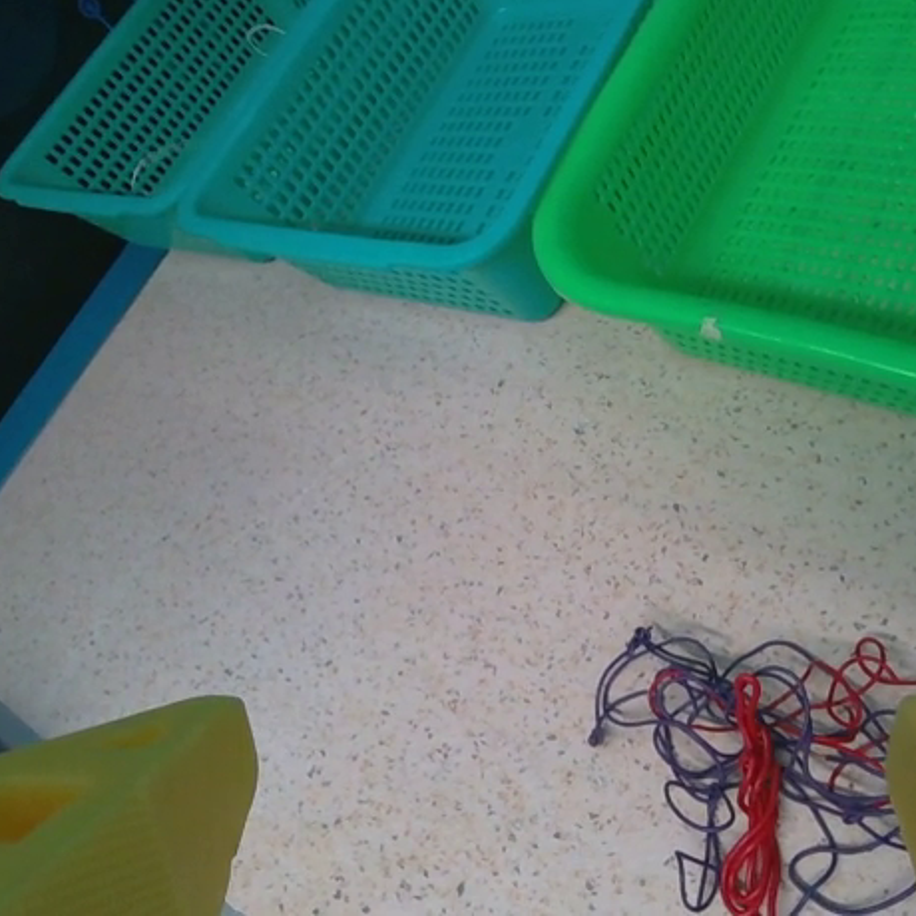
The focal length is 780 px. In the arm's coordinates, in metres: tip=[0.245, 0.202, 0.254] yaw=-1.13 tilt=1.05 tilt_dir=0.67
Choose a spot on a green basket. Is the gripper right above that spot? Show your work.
Green basket: at (895, 184)
Spot straight below the gripper: (815, 855)
Gap right in the image ~ 0.093 m
Gap up in the image ~ 0.305 m
Image right, in the arm's axes = (cos(yaw), sin(yaw)) = (cos(-1.13), sin(-1.13)) = (0.427, -0.904)
Image up, in the arm's axes = (-sin(yaw), cos(yaw)) = (0.904, 0.427)
Move = gap right * image right + gap up * image up = 0.093 * (0.427, -0.904) + 0.305 * (0.904, 0.427) = (0.315, 0.046) m
New position = tip + move = (0.245, 0.202) + (0.315, 0.046) = (0.560, 0.248) m
Distance to move = sqrt(0.315**2 + 0.046**2) = 0.318 m
Lined up (within 0.02 m)? 0.318 >= 0.02, so no
